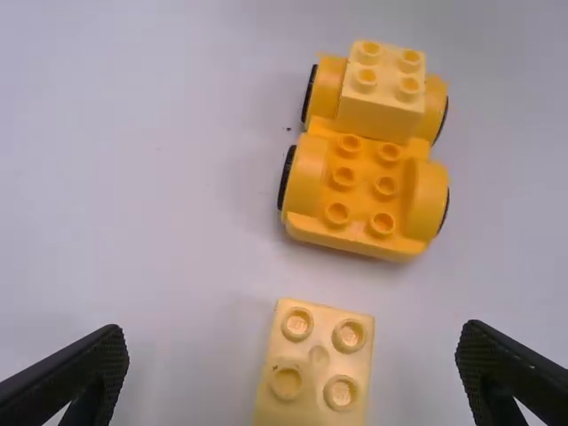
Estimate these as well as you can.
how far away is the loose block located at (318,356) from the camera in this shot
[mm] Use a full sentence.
From the lens, the loose block located at (318,356) is about 104 millimetres away.
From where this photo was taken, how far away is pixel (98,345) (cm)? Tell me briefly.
Looking through the camera, pixel (98,345) is about 8.1 centimetres away.
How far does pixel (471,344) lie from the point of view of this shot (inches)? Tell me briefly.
The camera sees pixel (471,344) at a depth of 3.5 inches.
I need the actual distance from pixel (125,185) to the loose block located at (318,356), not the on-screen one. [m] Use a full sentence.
A straight line from pixel (125,185) to the loose block located at (318,356) would be 0.106 metres long.
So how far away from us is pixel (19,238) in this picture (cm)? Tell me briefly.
The camera is separated from pixel (19,238) by 13.3 centimetres.
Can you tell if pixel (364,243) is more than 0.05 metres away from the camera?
yes
